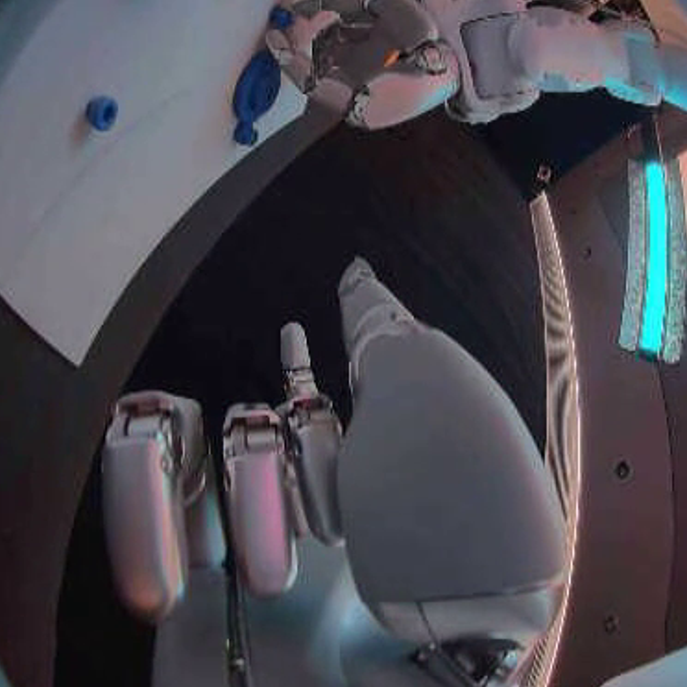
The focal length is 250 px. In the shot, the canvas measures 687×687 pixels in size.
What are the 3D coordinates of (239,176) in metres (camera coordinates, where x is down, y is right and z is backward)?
(-0.177, -0.137, -0.287)

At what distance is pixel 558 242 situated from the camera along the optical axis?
5.983 ft

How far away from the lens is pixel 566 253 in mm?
1717

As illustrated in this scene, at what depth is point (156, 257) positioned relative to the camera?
8.00 inches

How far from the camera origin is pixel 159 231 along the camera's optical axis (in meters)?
0.188

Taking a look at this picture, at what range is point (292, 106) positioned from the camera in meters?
0.292

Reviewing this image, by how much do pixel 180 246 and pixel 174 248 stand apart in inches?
0.42

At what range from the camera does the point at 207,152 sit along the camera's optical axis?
0.194m

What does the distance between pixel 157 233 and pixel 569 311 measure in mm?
2468

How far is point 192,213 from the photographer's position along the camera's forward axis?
9.10 inches

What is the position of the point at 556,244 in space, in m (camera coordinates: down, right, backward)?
(-0.860, 2.078, -1.842)

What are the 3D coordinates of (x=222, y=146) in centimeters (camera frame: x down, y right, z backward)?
(-16.2, -12.4, -21.1)

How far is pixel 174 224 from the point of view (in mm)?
207

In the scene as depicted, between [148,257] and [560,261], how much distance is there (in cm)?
278.3

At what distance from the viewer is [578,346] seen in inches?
54.37
